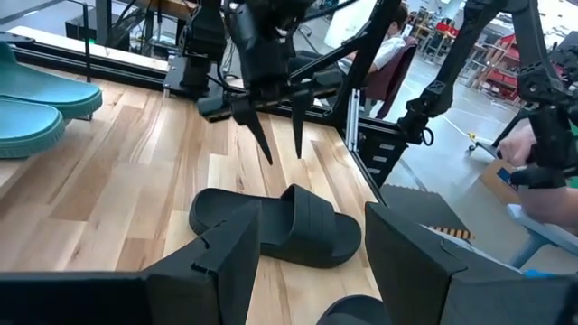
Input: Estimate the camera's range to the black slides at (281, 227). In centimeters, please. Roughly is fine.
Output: 41
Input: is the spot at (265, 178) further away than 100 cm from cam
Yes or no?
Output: No
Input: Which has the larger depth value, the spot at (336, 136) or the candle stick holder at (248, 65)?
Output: Can't see any candle stick holder
